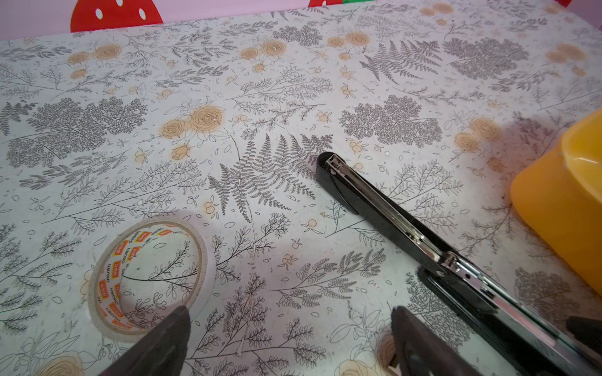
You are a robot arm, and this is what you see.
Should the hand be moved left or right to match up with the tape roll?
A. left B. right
A. left
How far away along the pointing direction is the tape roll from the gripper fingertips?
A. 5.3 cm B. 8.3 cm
B. 8.3 cm
